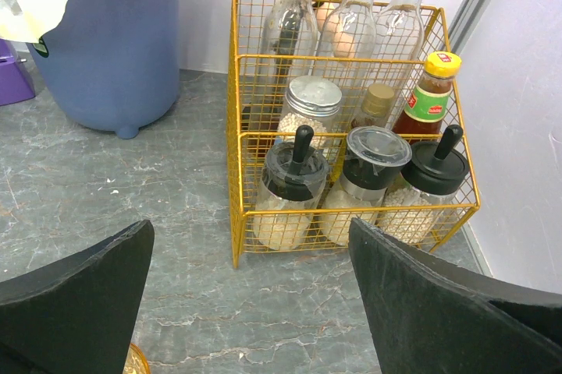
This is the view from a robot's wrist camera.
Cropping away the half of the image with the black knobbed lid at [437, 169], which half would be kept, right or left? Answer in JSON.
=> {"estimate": "left"}
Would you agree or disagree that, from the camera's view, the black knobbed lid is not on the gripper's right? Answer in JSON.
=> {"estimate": "disagree"}
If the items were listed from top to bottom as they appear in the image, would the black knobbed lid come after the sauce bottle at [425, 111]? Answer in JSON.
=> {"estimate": "yes"}
